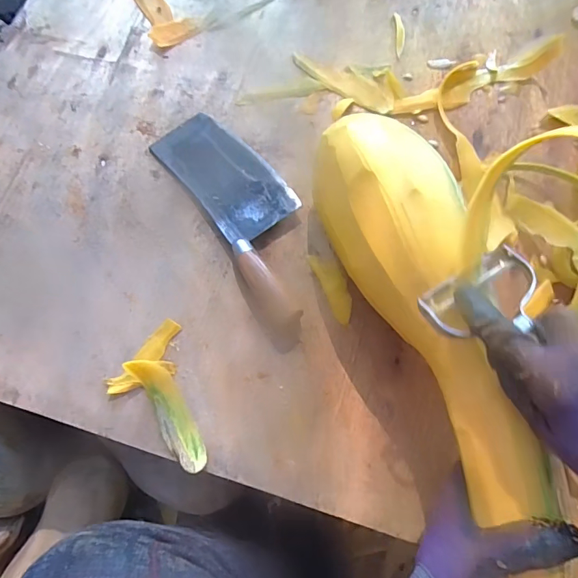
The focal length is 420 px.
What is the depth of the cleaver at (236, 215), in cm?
44.9
